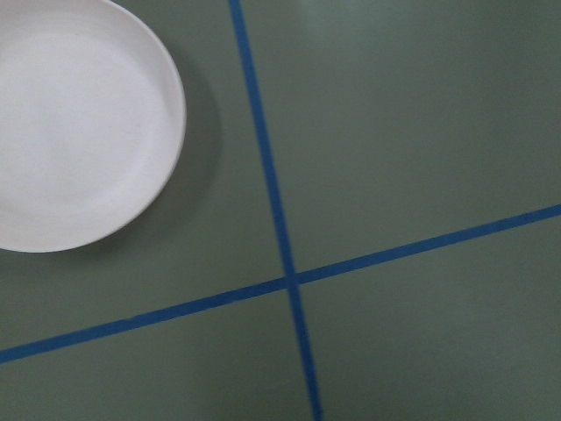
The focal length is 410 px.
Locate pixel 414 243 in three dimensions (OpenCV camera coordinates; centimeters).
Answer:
(12.0, 2.8, 36.6)

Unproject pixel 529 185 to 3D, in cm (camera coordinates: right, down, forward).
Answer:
(23.4, -2.5, 38.3)

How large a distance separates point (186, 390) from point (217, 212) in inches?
5.93

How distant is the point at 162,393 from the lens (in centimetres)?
33.6

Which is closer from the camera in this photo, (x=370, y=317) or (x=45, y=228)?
(x=45, y=228)

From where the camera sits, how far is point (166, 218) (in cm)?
33.9

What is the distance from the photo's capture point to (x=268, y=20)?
13.98 inches

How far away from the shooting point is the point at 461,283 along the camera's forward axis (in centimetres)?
37.1

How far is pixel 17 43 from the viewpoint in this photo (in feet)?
1.048

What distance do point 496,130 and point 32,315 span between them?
17.11 inches

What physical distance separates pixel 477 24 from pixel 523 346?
30.3cm

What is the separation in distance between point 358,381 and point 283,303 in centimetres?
9.6

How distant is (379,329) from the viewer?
1.182 feet

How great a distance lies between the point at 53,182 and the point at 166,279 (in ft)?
0.386

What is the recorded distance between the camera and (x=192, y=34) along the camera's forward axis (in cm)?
34.7

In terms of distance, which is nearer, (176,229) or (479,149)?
(176,229)

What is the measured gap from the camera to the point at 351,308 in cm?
35.8

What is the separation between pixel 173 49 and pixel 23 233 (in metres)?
0.189

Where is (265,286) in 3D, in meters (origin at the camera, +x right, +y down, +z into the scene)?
(-0.013, 0.064, 0.349)

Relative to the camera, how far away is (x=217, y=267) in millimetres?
344

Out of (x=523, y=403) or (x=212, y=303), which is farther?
(x=523, y=403)
